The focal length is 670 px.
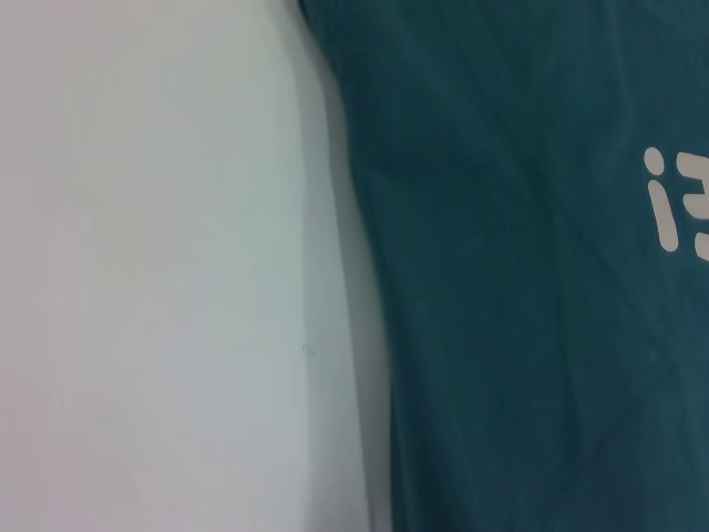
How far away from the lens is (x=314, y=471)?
0.206 m

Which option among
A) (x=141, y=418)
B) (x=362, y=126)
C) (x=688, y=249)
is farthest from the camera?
(x=688, y=249)

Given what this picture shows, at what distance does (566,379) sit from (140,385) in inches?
6.04

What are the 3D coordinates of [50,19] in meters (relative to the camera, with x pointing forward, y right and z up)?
(0.213, -0.093, 0.079)

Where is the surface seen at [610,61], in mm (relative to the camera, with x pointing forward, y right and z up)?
(329, 127, 101)

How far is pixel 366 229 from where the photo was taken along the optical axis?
0.235 metres

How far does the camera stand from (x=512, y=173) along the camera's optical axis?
10.73 inches

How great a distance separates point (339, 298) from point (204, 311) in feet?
0.153

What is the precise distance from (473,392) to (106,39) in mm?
168

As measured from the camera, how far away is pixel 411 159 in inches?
9.82

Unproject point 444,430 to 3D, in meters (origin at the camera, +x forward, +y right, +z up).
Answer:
(0.221, 0.032, -0.052)

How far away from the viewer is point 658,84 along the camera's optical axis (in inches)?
13.47

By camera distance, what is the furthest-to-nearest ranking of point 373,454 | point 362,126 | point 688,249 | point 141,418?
point 688,249 > point 362,126 > point 373,454 > point 141,418

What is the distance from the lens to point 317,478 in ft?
0.674

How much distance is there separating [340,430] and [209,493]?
4.5 centimetres

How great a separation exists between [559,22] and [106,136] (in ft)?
0.717

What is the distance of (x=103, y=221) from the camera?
20.1cm

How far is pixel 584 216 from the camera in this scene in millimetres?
286

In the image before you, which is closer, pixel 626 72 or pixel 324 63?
pixel 324 63

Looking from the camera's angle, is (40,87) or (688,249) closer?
(40,87)

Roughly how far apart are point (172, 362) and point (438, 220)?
0.109 metres

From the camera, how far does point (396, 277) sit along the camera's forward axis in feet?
0.763

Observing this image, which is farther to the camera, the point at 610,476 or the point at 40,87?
the point at 610,476
